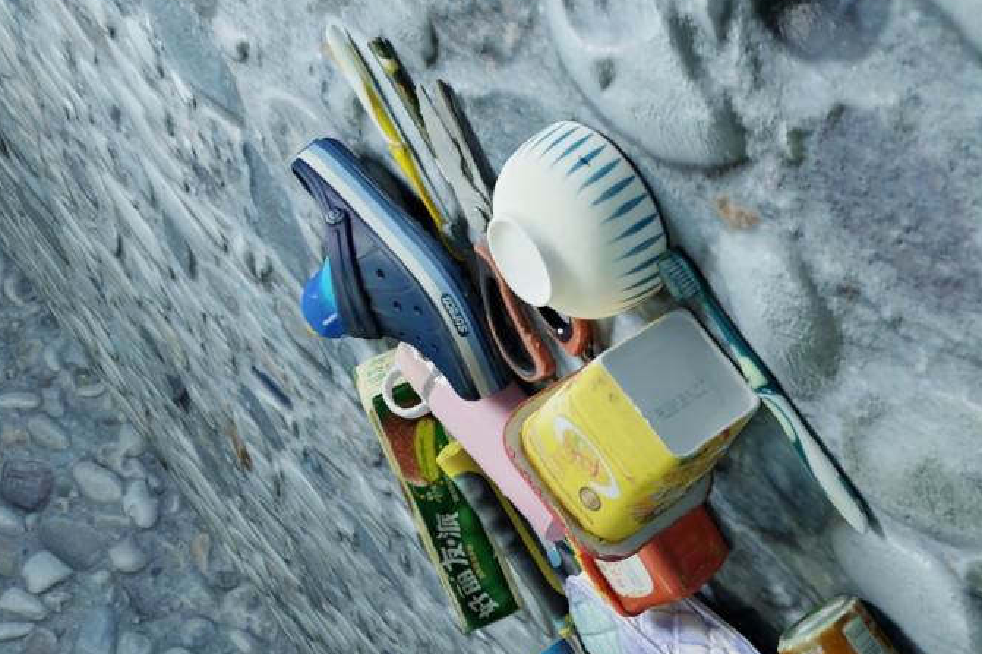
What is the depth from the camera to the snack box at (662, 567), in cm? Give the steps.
Edge pixels: (593, 584), (725, 539)
Real span across the line of sight ~ 9.5 cm
Apparent span = sqrt((725 - 593)**2 + (584 - 539)**2) = 139 px
Focal length ~ 1340 px
Depth = focal length * real span / apparent span = 1340 * 9.5 / 139 = 91.6 cm
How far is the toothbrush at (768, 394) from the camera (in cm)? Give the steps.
Edge pixels: (664, 256), (872, 528)
Real span across the line of sight ~ 18.9 cm
Apparent span = sqrt((872 - 664)**2 + (528 - 256)**2) = 342 px
Depth = focal length * real span / apparent span = 1340 * 18.9 / 342 = 74.1 cm
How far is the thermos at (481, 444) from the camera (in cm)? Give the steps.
Edge pixels: (400, 343), (566, 535)
Real span across the line of sight ~ 19.7 cm
Apparent span = sqrt((566 - 400)**2 + (535 - 343)**2) = 254 px
Depth = focal length * real span / apparent span = 1340 * 19.7 / 254 = 103.9 cm
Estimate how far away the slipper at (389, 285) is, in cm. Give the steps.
Edge pixels: (292, 162), (511, 385)
Real span across the line of sight ~ 23.4 cm
Apparent span = sqrt((511 - 292)**2 + (385 - 162)**2) = 313 px
Depth = focal length * real span / apparent span = 1340 * 23.4 / 313 = 100.2 cm
